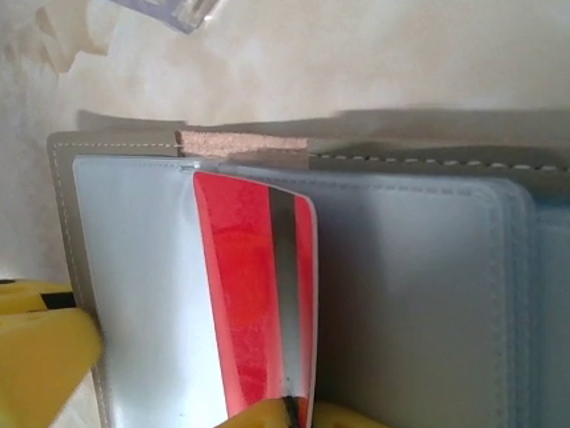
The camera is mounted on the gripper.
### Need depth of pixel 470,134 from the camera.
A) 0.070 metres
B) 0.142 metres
A

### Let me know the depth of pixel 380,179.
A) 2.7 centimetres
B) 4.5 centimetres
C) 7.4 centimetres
C

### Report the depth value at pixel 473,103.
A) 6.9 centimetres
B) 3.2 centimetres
A

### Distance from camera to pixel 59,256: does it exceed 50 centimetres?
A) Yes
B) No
B

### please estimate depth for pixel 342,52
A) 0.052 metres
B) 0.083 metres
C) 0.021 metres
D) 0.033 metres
B

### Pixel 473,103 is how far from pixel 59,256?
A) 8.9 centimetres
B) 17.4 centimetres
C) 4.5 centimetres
B

